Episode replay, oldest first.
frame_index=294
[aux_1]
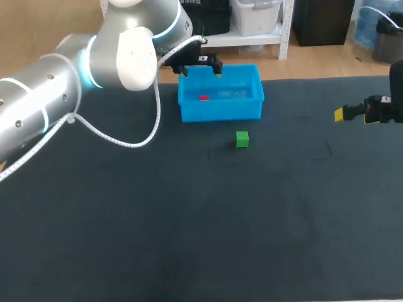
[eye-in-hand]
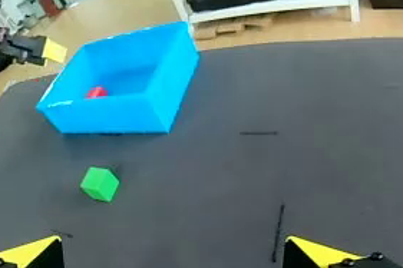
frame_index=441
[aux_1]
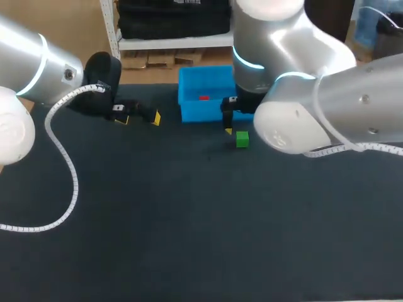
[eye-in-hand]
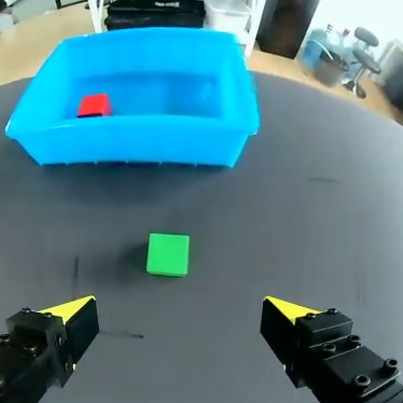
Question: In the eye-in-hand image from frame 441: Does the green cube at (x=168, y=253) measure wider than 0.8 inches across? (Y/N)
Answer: Y

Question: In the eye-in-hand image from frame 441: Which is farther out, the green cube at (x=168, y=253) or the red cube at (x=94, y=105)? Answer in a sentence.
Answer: Comparing the red cube at (x=94, y=105) and the green cube at (x=168, y=253), the more distant object is the red cube.

